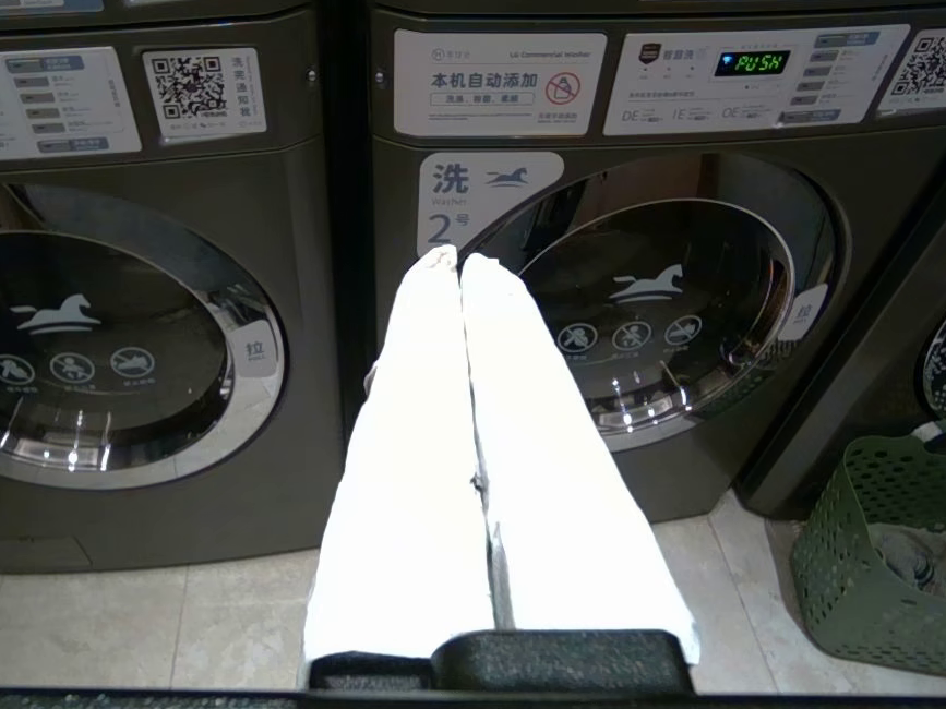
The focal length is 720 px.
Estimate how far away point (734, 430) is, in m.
1.173
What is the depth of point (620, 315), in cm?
95.1
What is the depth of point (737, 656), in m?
1.214
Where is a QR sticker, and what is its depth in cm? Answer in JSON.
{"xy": [205, 83], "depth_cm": 66.4}
